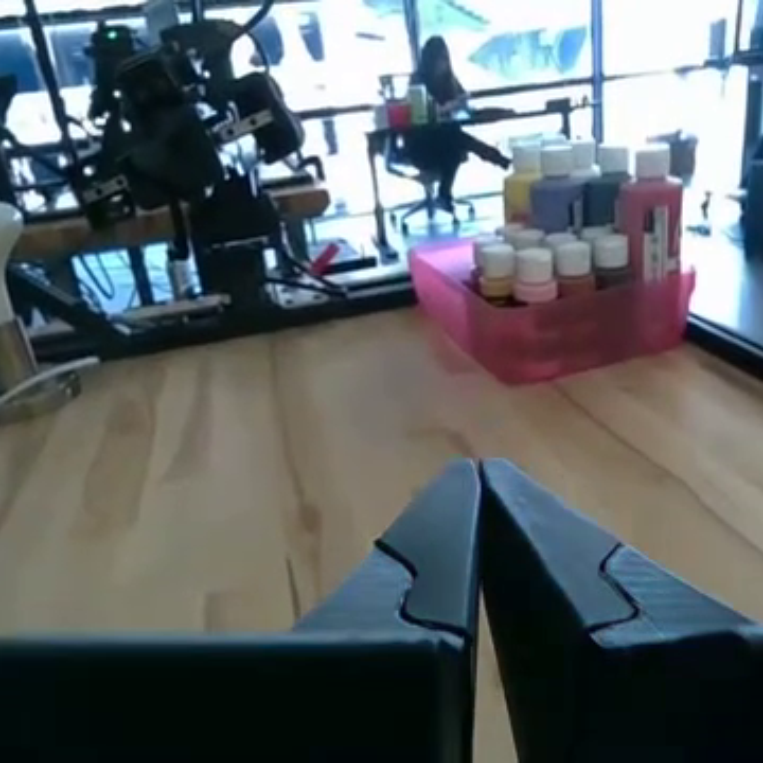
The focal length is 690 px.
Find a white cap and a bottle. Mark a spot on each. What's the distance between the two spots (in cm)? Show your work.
White cap: pixel (571, 253), depth ≈ 53.5 cm
Bottle: pixel (651, 198), depth ≈ 53.7 cm
Difference across the image ≈ 7.7 cm
Depth difference = 53.7 - 53.5 = 0.2 cm
Total distance = √(difference across the image² + depth difference²) = √(7.7² + 0.2²) = 7.7 cm
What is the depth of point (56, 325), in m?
0.740
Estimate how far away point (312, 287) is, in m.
0.776
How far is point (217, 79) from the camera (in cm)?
57.9
